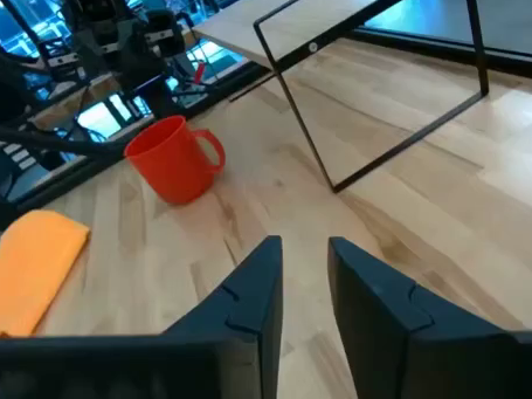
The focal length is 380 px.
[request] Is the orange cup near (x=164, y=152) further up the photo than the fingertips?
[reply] yes
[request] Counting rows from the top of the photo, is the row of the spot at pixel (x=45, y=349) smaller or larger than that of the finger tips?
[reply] larger
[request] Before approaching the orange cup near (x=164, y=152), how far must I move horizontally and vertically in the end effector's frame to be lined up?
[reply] left by 0.147 m and down by 0.066 m
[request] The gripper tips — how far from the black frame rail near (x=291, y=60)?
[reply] 0.240 m
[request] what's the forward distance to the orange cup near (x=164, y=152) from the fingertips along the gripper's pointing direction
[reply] 0.344 m
